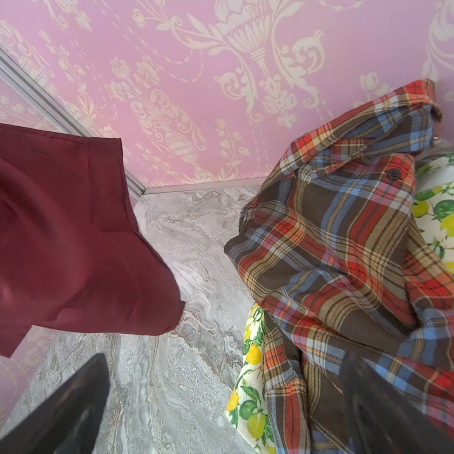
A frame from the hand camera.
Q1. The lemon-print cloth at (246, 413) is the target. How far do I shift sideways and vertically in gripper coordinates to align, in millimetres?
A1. right by 30, down by 227

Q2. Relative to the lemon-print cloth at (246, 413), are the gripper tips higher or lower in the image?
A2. higher

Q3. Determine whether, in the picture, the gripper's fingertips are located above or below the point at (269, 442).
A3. above

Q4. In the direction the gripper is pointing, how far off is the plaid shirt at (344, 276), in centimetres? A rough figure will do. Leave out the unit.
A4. 15

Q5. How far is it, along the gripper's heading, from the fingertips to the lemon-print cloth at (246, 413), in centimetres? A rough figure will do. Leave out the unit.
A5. 11

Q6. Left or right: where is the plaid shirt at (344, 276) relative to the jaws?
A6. right

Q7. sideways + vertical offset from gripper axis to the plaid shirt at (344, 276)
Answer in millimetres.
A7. right by 132, down by 82

